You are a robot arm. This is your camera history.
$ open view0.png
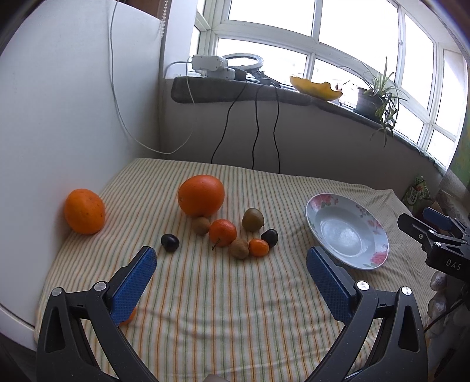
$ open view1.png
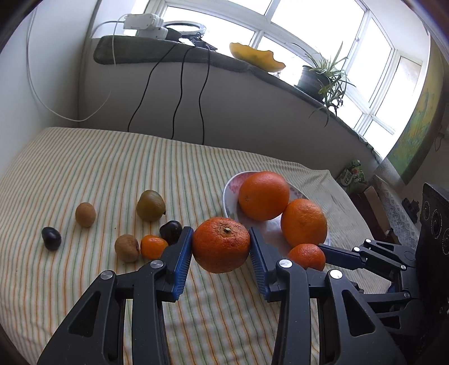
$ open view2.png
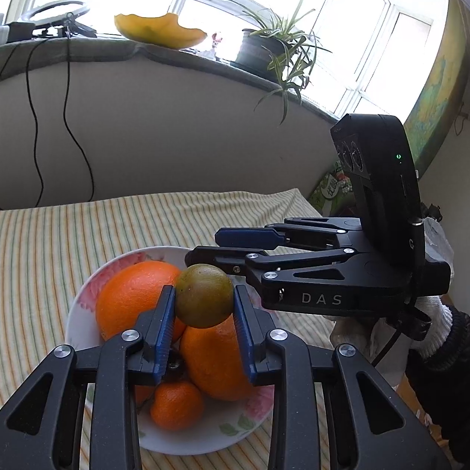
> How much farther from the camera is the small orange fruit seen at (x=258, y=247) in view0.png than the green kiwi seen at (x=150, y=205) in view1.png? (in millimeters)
55 millimetres
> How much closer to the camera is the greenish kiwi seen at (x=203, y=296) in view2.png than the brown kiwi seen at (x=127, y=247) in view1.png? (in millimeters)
23 millimetres
